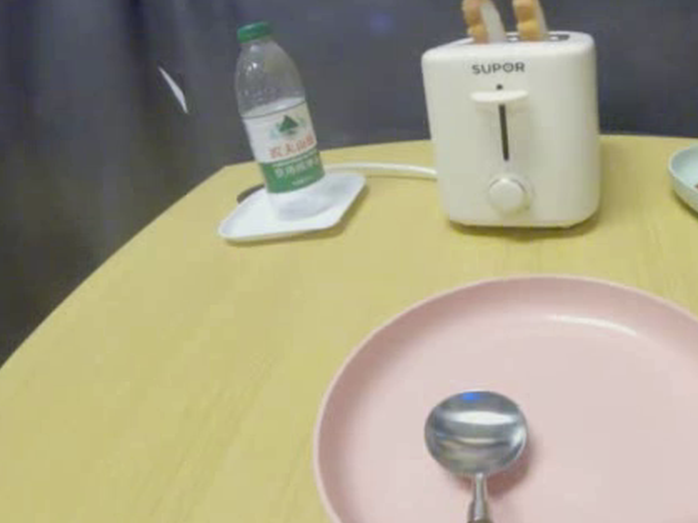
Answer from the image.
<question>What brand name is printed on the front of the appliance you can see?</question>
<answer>The name SUPOR is printed on it in dark capital letters.</answer>
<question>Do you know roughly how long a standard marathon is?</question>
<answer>About 42.2 kilometres.</answer>
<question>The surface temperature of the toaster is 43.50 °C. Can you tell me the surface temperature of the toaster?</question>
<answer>The surface temperature of the toaster is 43.50 °C.</answer>
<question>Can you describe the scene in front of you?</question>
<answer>I see a yellowish wooden table with a large pink plate holding a metal spoon in the foreground. Behind it are a white toaster with bread sticking out and a green-capped plastic bottle on a small white dish. Part of a pale green dish shows at the right edge, and the background is dark.</answer>
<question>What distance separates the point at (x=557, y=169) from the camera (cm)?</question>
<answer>38.5</answer>
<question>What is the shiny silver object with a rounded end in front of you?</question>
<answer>It is a metal spoon.</answer>
